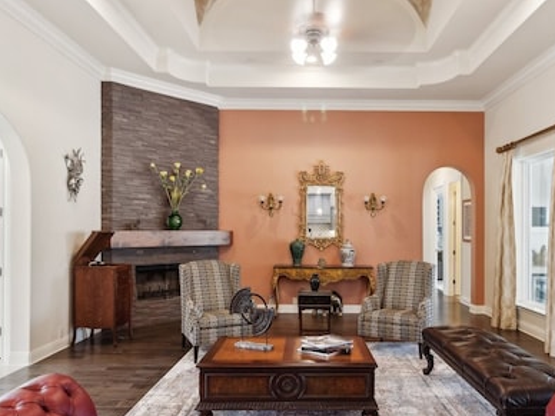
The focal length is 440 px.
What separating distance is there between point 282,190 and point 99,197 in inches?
109

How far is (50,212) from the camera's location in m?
5.13

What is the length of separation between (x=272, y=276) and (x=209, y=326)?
265 centimetres

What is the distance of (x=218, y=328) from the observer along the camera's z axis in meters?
4.67

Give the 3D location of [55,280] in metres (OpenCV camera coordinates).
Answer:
(-2.50, 0.84, 5.17)

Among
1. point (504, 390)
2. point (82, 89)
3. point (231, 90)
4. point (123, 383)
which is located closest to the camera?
point (504, 390)

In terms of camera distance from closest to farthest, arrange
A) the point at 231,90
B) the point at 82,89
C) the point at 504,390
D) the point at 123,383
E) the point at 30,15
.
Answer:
the point at 504,390 < the point at 123,383 < the point at 30,15 < the point at 82,89 < the point at 231,90

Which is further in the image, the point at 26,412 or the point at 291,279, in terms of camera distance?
the point at 291,279

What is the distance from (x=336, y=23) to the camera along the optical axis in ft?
20.2

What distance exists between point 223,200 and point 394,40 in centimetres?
362

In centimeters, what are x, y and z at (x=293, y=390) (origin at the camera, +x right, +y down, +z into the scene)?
(12, 128, 297)

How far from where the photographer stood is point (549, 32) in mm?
4619

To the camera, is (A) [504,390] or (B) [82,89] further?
(B) [82,89]

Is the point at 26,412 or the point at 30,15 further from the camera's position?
the point at 30,15

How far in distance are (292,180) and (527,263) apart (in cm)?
382

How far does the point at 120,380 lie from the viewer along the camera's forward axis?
409cm

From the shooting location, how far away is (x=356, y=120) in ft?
24.0

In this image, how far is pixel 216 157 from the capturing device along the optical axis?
7417 mm

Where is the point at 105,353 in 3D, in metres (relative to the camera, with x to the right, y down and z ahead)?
(-1.92, 1.65, 5.01)

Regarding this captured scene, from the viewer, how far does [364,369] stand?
2939 millimetres

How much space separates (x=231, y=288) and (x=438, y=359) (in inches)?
101

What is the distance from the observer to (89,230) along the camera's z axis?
5.93m

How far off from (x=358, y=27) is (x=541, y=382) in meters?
5.18
